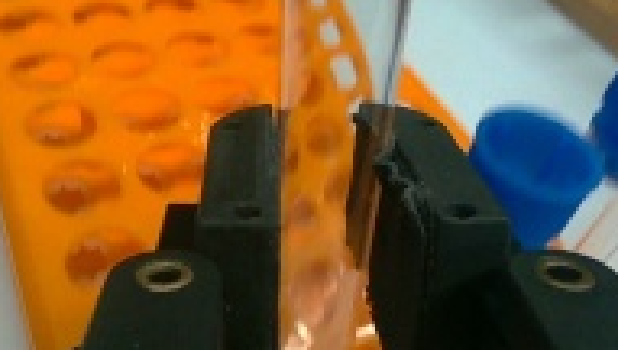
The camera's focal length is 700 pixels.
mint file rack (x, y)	not in this picture
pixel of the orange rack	(105, 63)
